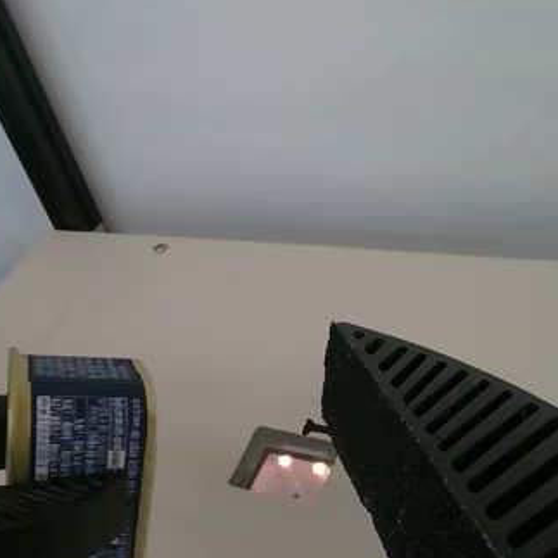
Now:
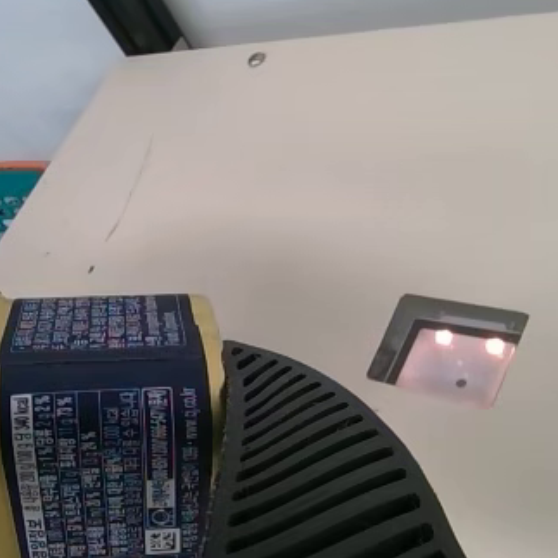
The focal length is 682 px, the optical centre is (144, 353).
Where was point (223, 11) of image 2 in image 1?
[137, 209]
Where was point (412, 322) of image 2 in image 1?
[263, 448]
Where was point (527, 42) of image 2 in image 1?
[350, 265]
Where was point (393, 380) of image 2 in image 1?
[247, 487]
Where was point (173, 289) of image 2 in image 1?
hidden
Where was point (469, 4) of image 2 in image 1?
[315, 234]
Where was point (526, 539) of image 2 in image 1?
out of view
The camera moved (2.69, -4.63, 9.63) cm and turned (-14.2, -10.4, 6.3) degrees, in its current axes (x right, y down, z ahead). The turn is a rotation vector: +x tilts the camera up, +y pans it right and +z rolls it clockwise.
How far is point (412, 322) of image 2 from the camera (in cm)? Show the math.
Match in image 1: (263, 448)
Lens distortion: small
With the camera's turn undone = (263, 448) rotated by (14.2, 10.4, -6.3) degrees = (397, 257)
Parallax in y = 257 - 322 = -65 px
Pixels from centre = 257 - 353 = -96 px
Depth = (focal length × move down - pixels from centre × move ahead) / parallax = (682 × (-4.63) - (-96) × 9.63) / (-65) = (-3157.66 - (-924.48)) / (-65) = -2233.18 / (-65) = 34.4 cm
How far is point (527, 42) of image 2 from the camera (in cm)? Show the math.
Match in image 1: (350, 265)
Lens distortion: too large to triangulate
Estimated depth ≈ 39.4 cm
